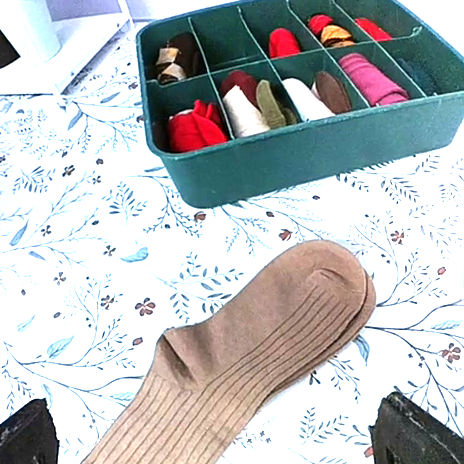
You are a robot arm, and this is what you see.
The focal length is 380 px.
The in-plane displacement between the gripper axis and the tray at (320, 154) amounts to 8.9cm right and 1.6cm up.
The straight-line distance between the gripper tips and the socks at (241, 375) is 16.1cm.
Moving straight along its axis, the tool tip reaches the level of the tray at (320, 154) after 23.1cm.
